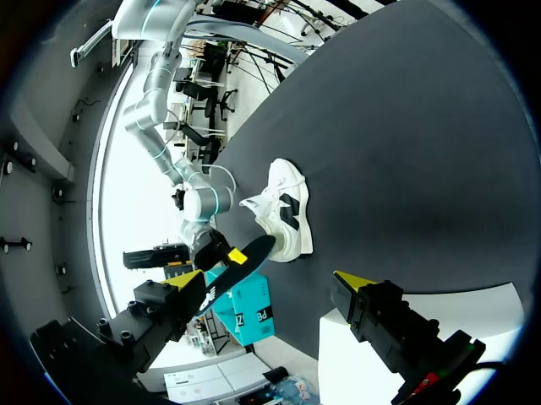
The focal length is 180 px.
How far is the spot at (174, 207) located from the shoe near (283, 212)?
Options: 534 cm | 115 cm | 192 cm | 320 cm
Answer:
320 cm
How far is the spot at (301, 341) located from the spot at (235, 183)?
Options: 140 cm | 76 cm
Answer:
76 cm
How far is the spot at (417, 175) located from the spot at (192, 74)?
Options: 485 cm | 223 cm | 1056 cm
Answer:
485 cm
